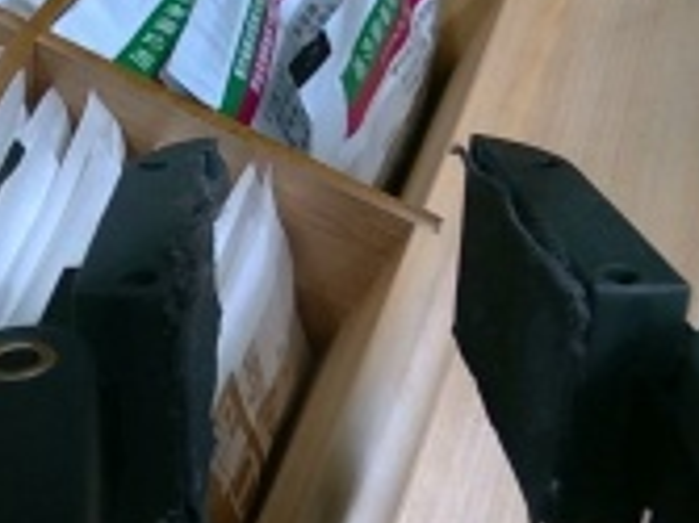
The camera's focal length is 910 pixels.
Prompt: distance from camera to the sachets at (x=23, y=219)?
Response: 12.7 cm.

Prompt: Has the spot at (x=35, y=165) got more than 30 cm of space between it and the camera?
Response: No.

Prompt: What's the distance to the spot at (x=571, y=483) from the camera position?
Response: 8.6 cm.

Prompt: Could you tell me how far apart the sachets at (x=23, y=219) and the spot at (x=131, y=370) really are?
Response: 5.7 cm.

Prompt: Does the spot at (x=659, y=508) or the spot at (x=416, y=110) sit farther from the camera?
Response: The spot at (x=416, y=110).

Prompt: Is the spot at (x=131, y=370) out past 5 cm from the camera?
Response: Yes.

